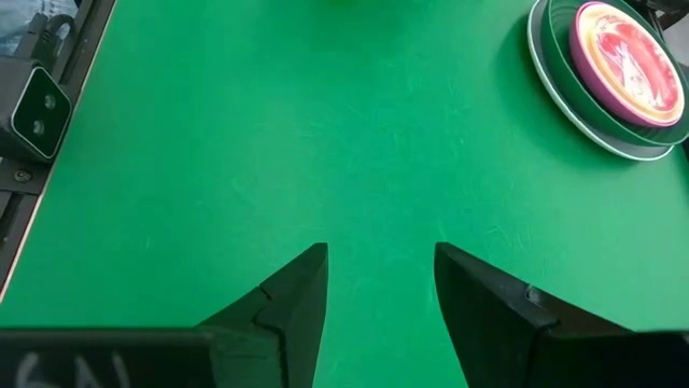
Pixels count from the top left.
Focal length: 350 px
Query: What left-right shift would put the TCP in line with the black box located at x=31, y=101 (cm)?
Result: left by 18.1 centimeters
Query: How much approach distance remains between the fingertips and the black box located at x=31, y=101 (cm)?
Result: roughly 9.5 centimeters
